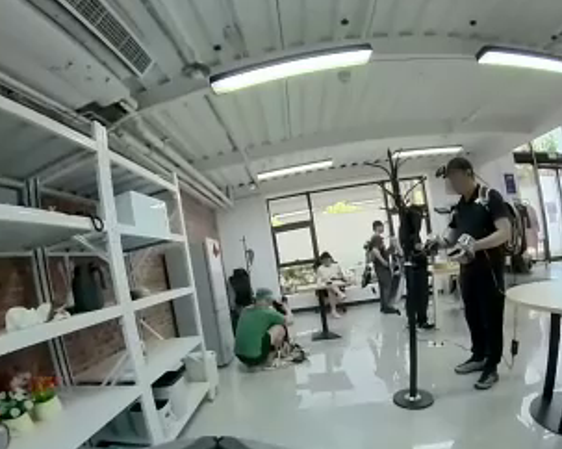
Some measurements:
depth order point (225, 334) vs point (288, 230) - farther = point (288, 230)
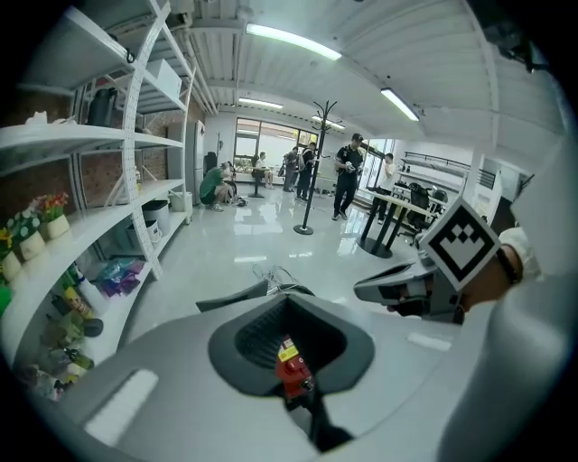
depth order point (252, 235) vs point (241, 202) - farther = point (241, 202)
